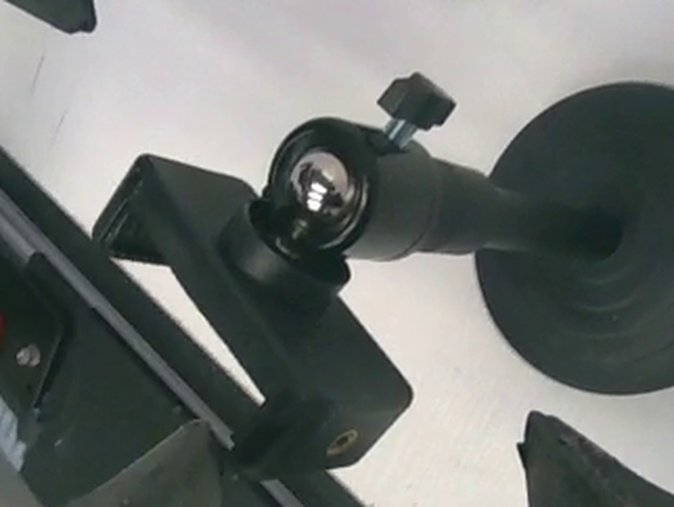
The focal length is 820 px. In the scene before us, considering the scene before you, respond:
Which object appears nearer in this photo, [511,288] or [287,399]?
[287,399]

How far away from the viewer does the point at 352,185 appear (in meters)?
0.149

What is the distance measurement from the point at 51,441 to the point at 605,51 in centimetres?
38.6

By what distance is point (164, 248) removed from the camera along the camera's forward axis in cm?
16.1

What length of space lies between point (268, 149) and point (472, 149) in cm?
11.4

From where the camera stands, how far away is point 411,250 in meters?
0.173

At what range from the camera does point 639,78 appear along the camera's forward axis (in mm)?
297

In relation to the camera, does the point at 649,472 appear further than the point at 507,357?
No

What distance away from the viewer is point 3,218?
0.546m

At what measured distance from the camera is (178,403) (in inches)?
17.32

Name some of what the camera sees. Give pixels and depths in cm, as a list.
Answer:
- stand (633,241): 28.4 cm
- tilted cradle (268,325): 14.9 cm

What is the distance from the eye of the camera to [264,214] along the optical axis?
0.530 feet

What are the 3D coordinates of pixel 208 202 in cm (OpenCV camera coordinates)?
(-2.6, -1.0, 17.0)

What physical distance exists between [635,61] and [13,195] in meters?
0.413

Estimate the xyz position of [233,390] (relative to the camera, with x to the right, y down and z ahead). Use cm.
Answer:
(-5.3, 7.0, 41.6)

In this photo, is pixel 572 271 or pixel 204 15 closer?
pixel 572 271

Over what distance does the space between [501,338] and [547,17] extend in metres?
0.126

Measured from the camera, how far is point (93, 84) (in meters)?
0.501
